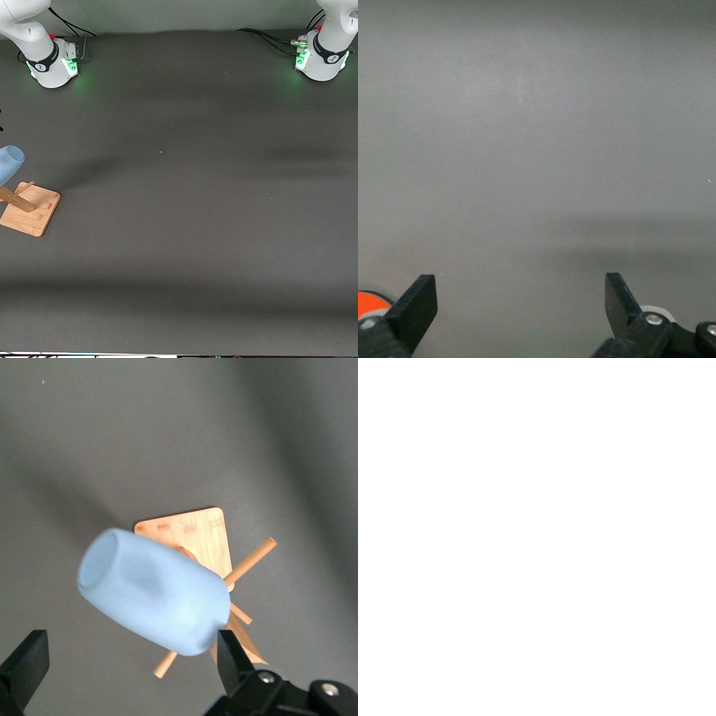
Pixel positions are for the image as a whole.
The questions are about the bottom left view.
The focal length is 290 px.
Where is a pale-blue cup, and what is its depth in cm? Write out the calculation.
Pixel: (156, 597)
Endpoints: (132, 632), (174, 551)
Size in pixels = √((174 - 132)² + (632 - 551)²) = 91 px
Actual size ≈ 6.7 cm
Distance = focal length · actual size / size in pixels = 290 · 6.7 / 91 = 21.4 cm
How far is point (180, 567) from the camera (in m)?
0.21
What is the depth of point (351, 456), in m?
0.51
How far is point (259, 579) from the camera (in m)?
0.54
